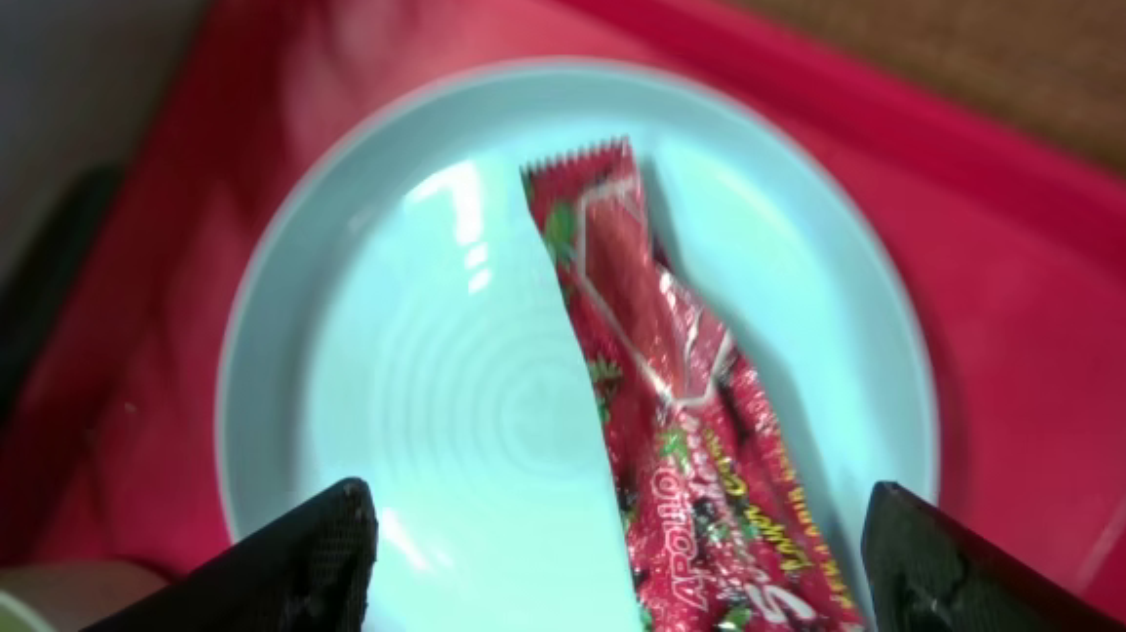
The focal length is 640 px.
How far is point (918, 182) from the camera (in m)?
0.159
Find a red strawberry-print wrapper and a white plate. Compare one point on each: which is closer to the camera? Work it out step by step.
Red strawberry-print wrapper: pixel (730, 560), depth ≈ 15.0 cm
White plate: pixel (404, 381), depth ≈ 18.2 cm
Depths: 15.0 < 18.2
Closer to the camera: red strawberry-print wrapper
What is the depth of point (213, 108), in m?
0.201
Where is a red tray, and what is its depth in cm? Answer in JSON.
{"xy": [1082, 291], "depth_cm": 15.0}
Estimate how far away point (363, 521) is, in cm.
9.2
